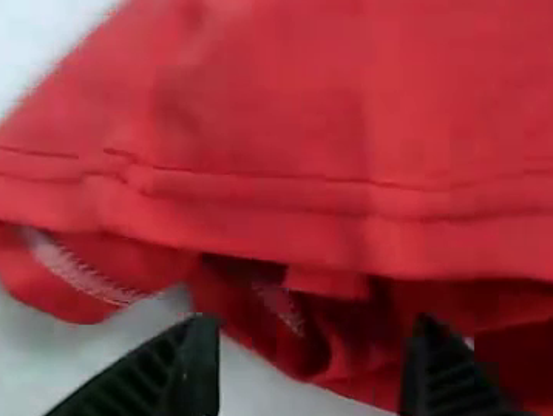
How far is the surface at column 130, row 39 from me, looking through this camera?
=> It's roughly 190 mm from the lens.
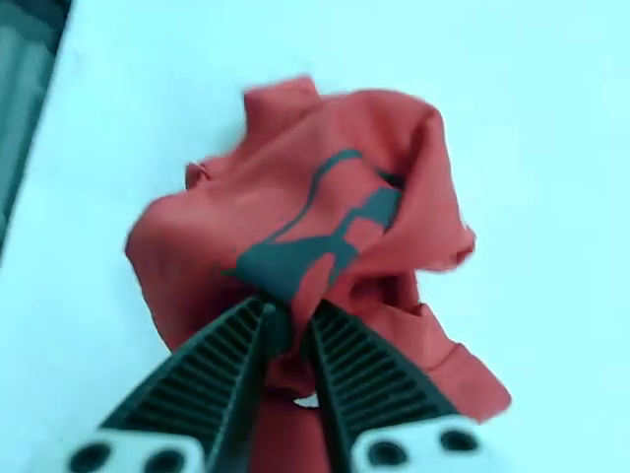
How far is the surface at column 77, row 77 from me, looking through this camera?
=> It's roughly 322 mm from the lens.
